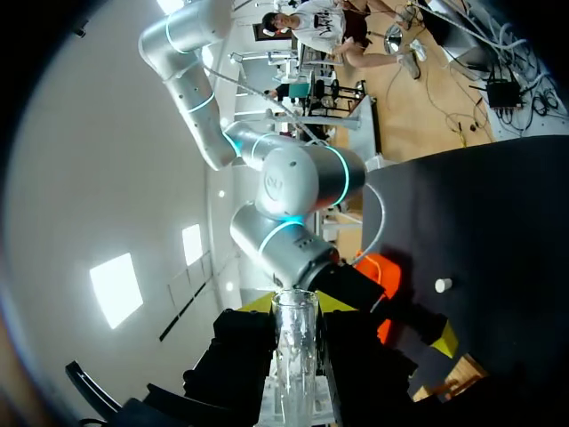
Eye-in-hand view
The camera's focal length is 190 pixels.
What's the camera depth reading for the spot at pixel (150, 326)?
1.5 meters.
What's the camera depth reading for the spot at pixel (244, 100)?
4.8 meters.
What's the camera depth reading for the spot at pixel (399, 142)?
1.4 meters.
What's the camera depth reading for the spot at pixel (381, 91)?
1.5 meters.
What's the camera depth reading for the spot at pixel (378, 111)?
1.7 meters.
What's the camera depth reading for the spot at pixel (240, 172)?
5.0 meters.
